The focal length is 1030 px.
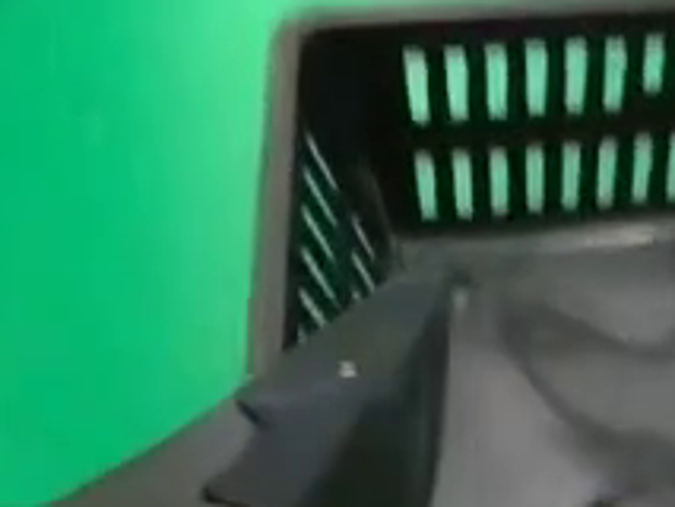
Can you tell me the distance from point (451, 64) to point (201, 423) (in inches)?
4.77

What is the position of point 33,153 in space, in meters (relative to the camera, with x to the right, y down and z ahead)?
(-0.064, -0.022, 0.238)

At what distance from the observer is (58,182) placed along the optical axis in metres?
0.23

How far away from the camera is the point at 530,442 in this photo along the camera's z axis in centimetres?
19.4

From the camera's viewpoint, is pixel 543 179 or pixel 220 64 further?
pixel 220 64

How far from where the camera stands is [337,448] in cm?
7.0

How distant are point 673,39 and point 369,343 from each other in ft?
0.38

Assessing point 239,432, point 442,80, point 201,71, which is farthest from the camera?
point 201,71

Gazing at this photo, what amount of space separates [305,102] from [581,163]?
63mm

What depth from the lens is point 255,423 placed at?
0.07 meters

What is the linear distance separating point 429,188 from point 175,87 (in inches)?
2.64

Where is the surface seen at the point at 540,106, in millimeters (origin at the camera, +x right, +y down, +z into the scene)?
(38, -28, 190)

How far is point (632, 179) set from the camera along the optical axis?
20.6cm

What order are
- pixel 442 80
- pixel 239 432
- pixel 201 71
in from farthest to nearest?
pixel 201 71
pixel 442 80
pixel 239 432

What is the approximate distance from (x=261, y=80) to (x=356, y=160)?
58 millimetres

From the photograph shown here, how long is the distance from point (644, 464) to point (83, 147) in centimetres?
13.7

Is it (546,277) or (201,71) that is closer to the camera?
(546,277)

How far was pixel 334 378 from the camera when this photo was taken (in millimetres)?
81

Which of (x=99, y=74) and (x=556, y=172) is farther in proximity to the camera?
(x=99, y=74)

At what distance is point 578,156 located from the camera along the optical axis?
0.20m

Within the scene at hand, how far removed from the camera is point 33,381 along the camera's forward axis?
210mm

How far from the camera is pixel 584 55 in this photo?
18.0 centimetres

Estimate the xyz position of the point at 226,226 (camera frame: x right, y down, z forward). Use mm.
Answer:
(-22, -6, 223)
